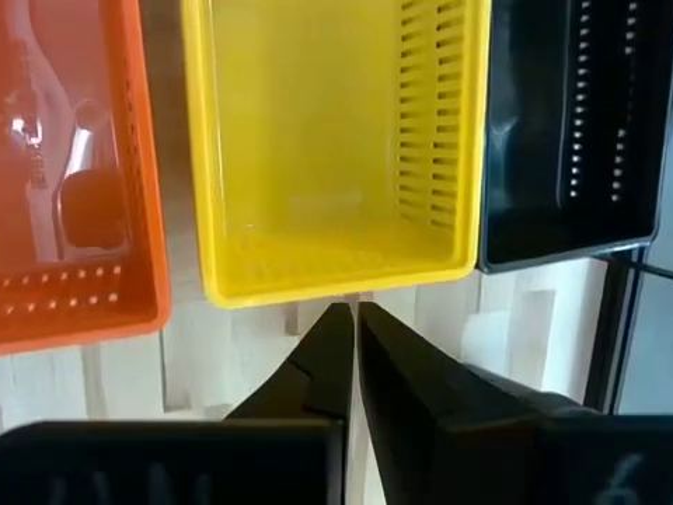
The estimated depth of the yellow basket at (323, 155) from the camera is 0.237 meters.
Measured in 3D, the distance from the yellow basket at (323, 155) to pixel (373, 35) is 0.065 meters.
From the viewpoint of this photo, pixel (373, 35) is 0.232 meters away.
The z-distance from the camera to pixel (27, 236) is 0.191 meters.
Pixel (644, 355) and pixel (382, 140) differ in depth, and the closer of them is pixel (382, 140).
Between pixel (612, 349) and pixel (331, 52), the one more in the foreground is pixel (331, 52).
Measured from the camera, pixel (355, 48) is 0.232 meters away.
The Euclidean distance from pixel (644, 355) to pixel (27, 236) measures 0.609 meters.
